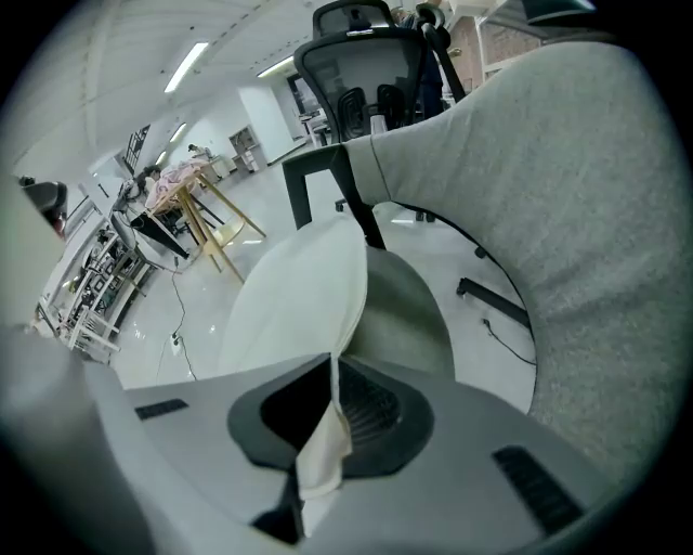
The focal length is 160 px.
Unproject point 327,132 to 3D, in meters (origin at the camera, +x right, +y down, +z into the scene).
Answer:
(-0.069, -0.869, 0.803)

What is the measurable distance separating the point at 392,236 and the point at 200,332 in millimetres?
1446

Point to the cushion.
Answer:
[297,305]

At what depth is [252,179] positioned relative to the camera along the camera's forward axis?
3468 millimetres

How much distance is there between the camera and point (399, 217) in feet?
3.525

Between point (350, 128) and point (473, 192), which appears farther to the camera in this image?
point (350, 128)

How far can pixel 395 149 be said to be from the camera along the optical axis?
188 millimetres

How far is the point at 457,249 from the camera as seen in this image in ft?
2.581

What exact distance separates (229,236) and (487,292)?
145.7cm

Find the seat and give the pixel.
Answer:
[406, 313]

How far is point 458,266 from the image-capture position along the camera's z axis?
73.1 cm

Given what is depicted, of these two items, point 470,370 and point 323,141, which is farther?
point 323,141

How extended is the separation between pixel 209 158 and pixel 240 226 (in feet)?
17.578

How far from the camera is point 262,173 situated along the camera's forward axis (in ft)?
11.495

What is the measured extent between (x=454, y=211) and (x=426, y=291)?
134 millimetres

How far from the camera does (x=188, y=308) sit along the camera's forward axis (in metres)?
1.102

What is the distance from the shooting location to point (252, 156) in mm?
3609

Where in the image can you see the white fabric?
[325,435]

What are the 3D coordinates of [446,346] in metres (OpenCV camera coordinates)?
(0.155, 0.101, 0.200)

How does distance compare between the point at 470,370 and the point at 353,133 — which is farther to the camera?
the point at 353,133
